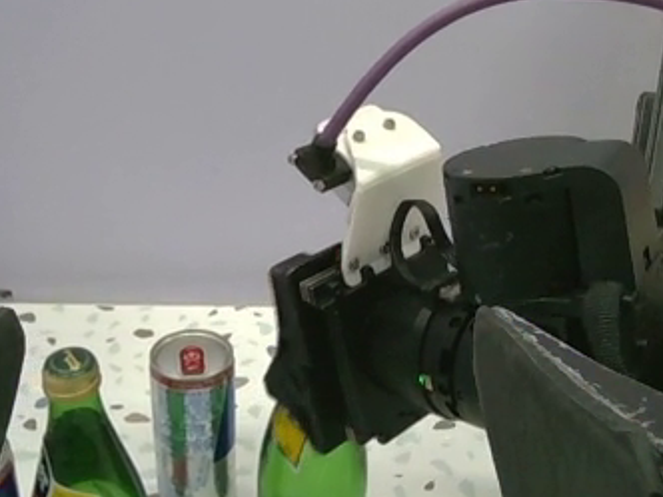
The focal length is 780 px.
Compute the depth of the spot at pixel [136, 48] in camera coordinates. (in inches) 26.5 inches
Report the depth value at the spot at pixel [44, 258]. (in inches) 30.2 inches
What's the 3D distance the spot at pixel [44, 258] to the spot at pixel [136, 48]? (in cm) 23.9 centimeters
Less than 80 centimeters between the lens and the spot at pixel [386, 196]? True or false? True
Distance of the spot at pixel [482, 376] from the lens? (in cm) 14.7 centimeters
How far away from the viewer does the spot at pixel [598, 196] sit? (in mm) 261 millimeters
